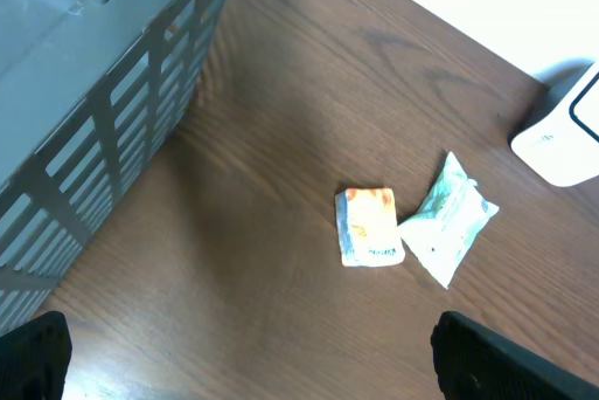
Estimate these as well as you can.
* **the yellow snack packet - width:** 5.8 centimeters
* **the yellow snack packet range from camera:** 36.2 centimeters
